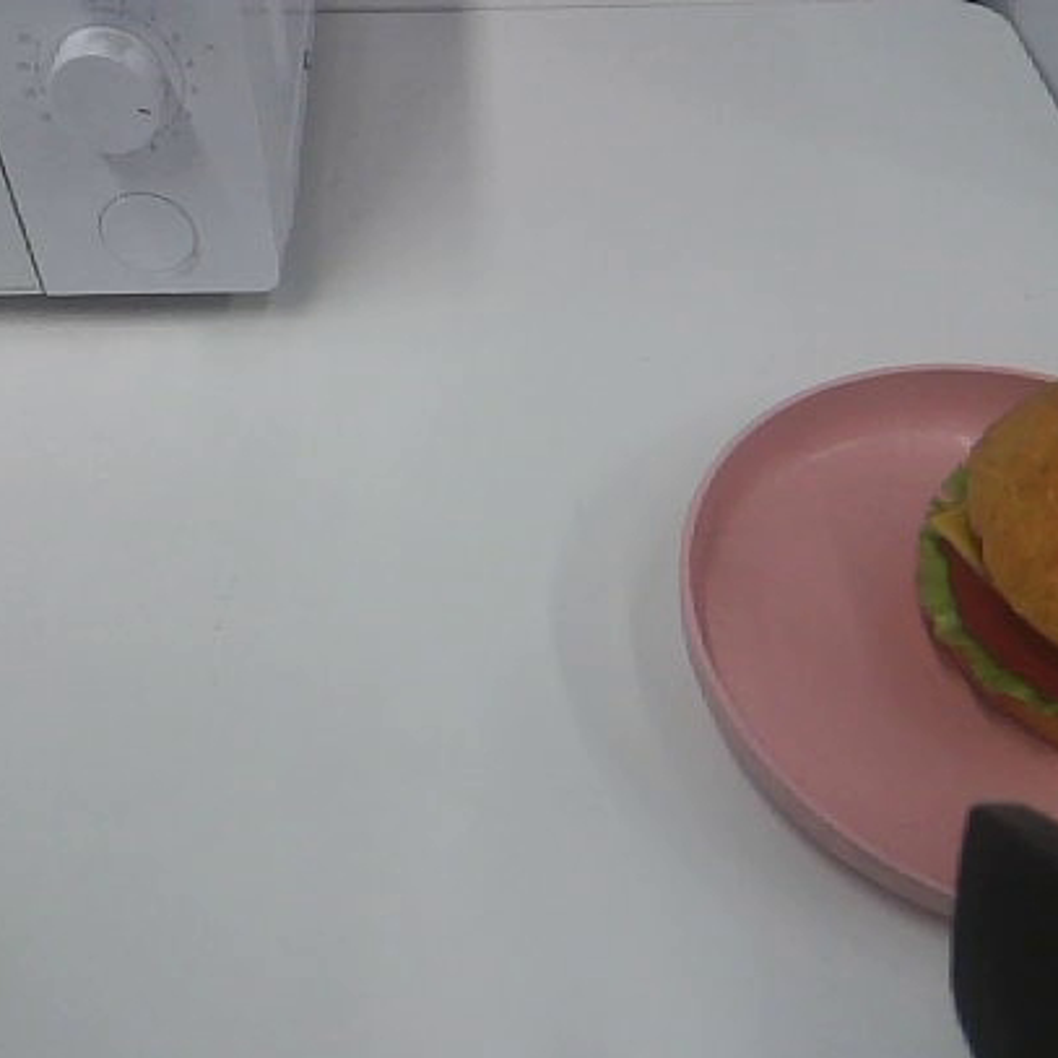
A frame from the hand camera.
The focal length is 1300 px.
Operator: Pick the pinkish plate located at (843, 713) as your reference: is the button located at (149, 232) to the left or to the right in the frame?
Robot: left
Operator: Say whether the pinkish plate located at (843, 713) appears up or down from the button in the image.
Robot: down
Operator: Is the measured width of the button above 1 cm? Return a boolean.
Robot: true
